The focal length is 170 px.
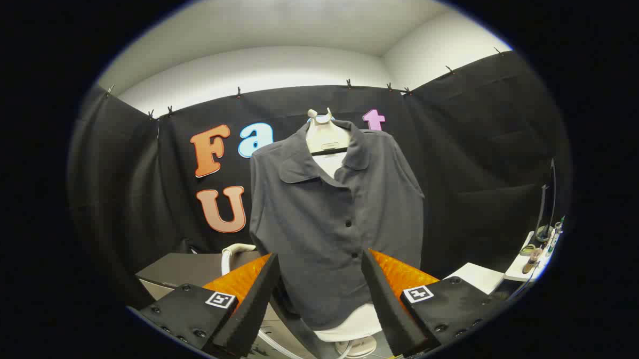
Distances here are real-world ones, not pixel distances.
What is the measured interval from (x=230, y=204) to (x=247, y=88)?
97.9cm

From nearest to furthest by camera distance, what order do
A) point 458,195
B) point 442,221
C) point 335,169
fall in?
point 335,169 → point 458,195 → point 442,221

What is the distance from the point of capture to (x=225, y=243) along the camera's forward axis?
1006mm

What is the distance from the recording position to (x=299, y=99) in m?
1.107

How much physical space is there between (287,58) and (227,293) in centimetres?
172.4

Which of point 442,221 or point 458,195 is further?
point 442,221

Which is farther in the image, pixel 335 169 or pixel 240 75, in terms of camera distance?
pixel 240 75

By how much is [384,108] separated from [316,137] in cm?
105.6

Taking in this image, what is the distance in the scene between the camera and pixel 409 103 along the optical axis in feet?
4.249

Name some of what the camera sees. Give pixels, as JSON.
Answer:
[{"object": "hanger", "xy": [326, 132]}]

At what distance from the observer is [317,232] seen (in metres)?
0.408

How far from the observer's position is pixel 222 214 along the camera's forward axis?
100.6 centimetres

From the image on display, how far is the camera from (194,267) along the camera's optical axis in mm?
448

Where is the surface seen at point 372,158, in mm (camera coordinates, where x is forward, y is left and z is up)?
(457, -143, 64)

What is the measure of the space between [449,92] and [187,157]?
6.571ft

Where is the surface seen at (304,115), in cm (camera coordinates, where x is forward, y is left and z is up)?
(110.1, 9.7, 49.7)

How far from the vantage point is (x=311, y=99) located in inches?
44.15

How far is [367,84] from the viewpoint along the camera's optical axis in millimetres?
1262
